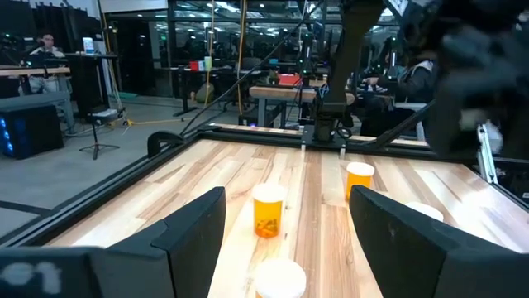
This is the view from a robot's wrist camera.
### How far is the fingertip position from the round white cap at pixel [269, 193], in mm?
270

